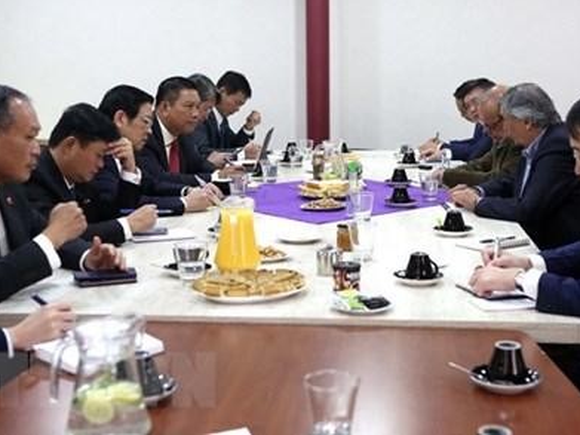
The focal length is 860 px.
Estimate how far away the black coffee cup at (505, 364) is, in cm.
160.4
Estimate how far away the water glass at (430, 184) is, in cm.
391.0
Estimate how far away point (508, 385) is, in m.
1.58
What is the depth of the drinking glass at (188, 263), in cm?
237.3
